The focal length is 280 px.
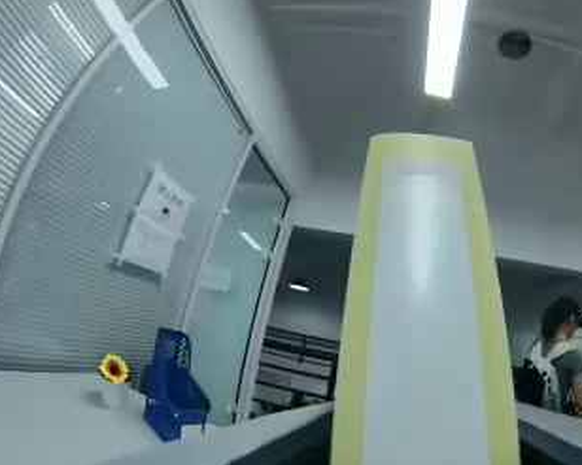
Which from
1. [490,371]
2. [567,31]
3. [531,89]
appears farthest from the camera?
[531,89]

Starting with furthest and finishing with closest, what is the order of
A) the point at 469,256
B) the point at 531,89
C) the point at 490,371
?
the point at 531,89 → the point at 469,256 → the point at 490,371

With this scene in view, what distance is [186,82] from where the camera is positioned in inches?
60.56

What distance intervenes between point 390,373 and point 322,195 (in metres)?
3.150

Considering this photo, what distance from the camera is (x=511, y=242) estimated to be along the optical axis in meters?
2.224

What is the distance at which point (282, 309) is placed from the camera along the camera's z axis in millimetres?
7741

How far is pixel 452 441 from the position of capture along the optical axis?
52mm

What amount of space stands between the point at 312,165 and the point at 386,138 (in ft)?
10.676

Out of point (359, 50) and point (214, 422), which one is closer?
point (214, 422)

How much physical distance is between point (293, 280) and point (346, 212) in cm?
512.8

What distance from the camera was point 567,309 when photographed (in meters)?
0.984

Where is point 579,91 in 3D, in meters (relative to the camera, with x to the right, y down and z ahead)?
(2.719, -1.616, 1.772)

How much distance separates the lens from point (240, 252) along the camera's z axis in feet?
8.007

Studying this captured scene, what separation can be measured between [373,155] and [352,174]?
124.99 inches

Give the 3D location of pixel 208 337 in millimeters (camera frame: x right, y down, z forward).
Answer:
(-634, 746, 2142)

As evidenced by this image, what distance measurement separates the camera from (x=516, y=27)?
1.653 m

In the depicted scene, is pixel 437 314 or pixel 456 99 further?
pixel 456 99

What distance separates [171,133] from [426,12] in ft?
7.056

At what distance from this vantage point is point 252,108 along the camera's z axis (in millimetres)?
2091

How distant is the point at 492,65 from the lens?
211.4 centimetres

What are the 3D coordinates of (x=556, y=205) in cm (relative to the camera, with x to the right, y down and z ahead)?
(276.8, -38.5, 216.5)

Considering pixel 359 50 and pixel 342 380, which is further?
pixel 359 50

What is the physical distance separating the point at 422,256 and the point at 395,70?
312.7 centimetres
